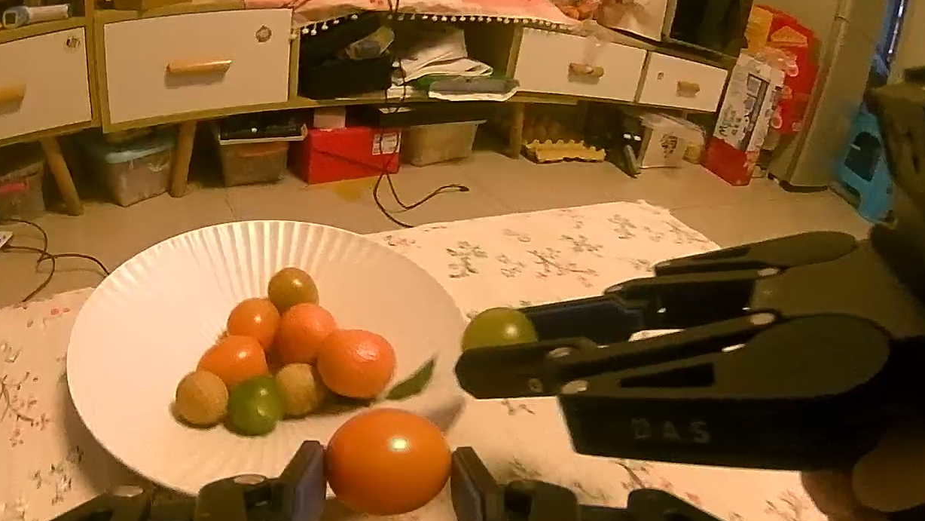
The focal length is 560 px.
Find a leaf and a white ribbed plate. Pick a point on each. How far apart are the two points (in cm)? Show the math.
Leaf: pixel (423, 375), depth ≈ 28.2 cm
White ribbed plate: pixel (160, 311), depth ≈ 30.8 cm
Difference in the image plane ≈ 15.4 cm
Depth difference = 30.8 − 28.2 = 2.6 cm
Distance = √(difference in the image plane² + depth difference²) = √(15.4² + 2.6²) = 15.6 cm
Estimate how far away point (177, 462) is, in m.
0.22
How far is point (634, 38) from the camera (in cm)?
137.9
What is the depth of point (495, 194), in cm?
126.9
